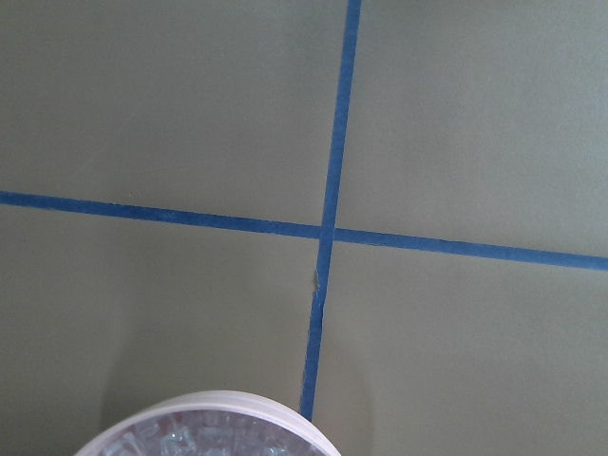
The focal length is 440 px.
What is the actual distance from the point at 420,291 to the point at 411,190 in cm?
7.7

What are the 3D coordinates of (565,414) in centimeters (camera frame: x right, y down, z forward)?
(20.0, 14.5, 33.7)

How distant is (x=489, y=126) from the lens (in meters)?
0.335

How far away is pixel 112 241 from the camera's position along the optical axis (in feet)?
1.099

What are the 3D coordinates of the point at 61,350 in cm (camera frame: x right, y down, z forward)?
(-18.6, 9.4, 33.5)

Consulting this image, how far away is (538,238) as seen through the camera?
0.336 metres

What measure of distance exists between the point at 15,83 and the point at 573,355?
1.560ft

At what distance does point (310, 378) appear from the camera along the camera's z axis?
1.099 ft

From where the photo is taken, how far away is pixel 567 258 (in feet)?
1.102

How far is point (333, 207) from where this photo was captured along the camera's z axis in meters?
0.335

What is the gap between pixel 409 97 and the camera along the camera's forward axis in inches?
13.16

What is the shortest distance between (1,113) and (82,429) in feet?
0.820

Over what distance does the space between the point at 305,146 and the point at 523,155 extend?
16.7 centimetres

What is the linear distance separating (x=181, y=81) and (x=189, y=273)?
0.480 ft

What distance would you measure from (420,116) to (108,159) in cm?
23.9

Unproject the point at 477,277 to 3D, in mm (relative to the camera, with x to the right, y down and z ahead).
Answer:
(131, 39, 336)

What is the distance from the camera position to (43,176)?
0.334 m

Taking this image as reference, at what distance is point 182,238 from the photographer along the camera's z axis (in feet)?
1.099
